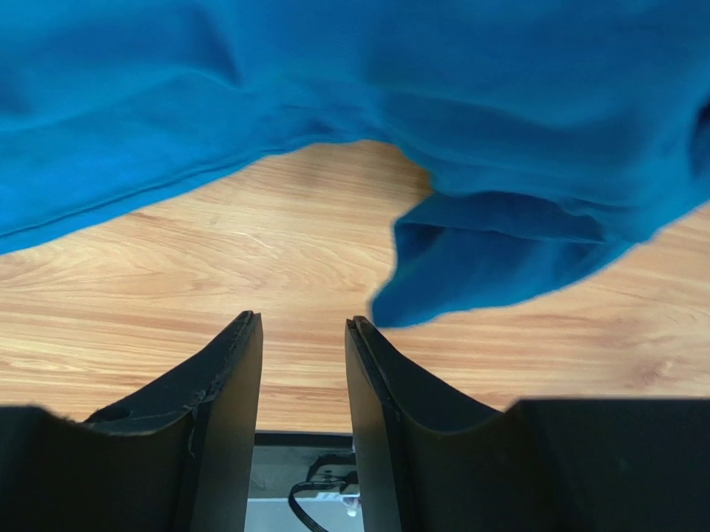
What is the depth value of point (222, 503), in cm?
approximately 7.7 centimeters

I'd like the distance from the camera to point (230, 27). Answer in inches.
approximately 5.2 inches

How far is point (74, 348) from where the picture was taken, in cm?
approximately 23.9 centimeters

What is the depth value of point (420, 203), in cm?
approximately 19.8 centimeters

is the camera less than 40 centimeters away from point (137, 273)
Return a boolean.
true

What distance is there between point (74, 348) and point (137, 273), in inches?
approximately 2.9 inches

